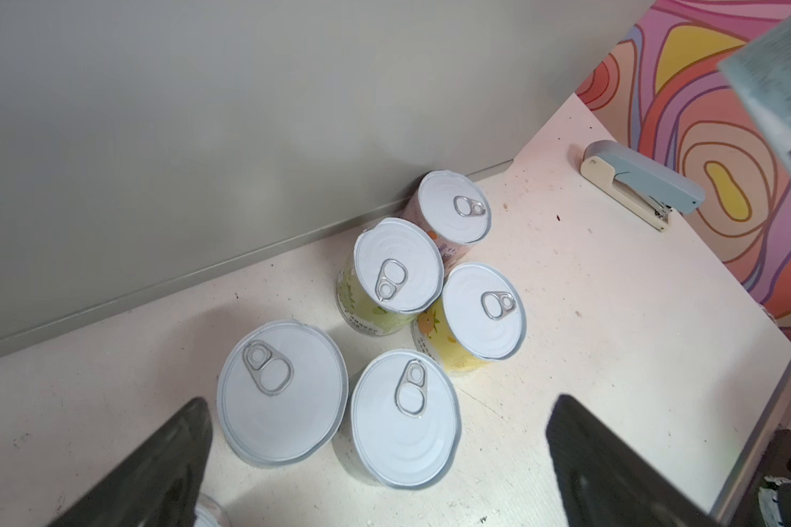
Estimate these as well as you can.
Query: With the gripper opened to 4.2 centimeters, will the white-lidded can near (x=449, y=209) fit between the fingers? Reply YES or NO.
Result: NO
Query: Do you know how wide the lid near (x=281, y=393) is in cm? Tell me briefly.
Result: Around 7.4 centimeters, I'd say.
